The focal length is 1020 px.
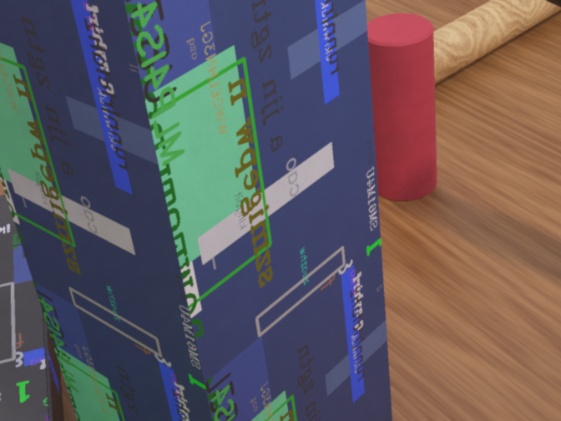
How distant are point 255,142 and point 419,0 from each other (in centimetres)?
43.2

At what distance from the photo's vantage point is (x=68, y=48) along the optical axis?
0.223m

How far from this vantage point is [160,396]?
11.12 inches

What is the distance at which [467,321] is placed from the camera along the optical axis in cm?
40.2

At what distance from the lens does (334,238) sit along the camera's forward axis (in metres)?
0.284

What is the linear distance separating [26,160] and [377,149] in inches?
8.89

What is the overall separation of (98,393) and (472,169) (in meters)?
0.241

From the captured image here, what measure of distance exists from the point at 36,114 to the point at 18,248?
196mm

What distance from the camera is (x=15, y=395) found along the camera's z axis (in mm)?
360

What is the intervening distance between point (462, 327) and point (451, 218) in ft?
0.237

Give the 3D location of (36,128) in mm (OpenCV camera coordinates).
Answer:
(-60, -20, 252)

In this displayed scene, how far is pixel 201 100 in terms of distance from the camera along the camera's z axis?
0.740ft

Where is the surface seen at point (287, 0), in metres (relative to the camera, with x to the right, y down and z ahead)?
(0.002, -0.049, 0.237)

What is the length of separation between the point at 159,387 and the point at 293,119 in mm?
84

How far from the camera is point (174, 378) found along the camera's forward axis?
27.1 centimetres

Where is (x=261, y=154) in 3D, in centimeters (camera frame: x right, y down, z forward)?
(-0.5, -1.3, 24.8)

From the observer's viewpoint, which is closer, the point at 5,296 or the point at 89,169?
the point at 89,169

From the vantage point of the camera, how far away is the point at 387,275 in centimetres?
43.0

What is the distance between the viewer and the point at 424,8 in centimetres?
63.8
